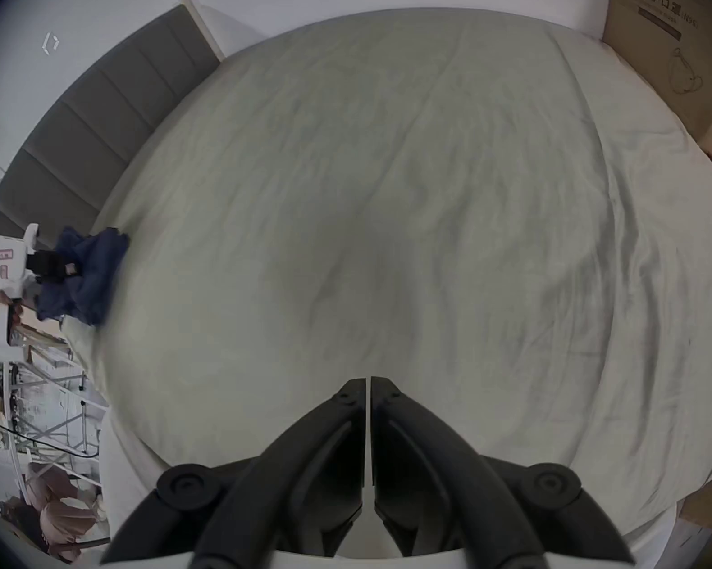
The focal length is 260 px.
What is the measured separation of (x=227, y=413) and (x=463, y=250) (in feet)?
0.753

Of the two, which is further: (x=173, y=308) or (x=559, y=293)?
(x=173, y=308)

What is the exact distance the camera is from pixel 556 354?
0.447ft

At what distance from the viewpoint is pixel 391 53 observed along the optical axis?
0.327 m

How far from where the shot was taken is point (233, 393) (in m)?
0.186

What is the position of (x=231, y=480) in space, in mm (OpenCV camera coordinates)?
(-30, 47, 45)

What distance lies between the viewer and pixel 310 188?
0.781ft

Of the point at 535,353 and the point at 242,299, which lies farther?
the point at 242,299

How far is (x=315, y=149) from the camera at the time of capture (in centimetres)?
25.9

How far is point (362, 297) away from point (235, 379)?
0.127 m

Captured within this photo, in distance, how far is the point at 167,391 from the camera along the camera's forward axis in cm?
20.4

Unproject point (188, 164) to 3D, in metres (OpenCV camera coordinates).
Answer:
(-0.285, -0.199, 0.341)

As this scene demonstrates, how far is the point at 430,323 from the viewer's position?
167mm

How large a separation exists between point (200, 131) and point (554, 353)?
24.16 inches

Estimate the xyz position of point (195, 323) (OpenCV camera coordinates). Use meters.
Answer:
(-0.157, 0.040, 0.220)

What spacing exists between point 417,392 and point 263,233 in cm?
19.2

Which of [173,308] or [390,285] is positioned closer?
[390,285]

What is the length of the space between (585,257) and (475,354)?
0.124 meters

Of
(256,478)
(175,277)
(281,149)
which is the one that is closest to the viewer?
(256,478)

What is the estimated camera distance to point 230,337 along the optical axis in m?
0.203

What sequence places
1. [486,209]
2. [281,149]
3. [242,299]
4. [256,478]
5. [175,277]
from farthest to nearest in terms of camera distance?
1. [281,149]
2. [175,277]
3. [242,299]
4. [486,209]
5. [256,478]

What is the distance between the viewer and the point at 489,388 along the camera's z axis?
5.62 inches

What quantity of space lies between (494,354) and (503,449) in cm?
6.7
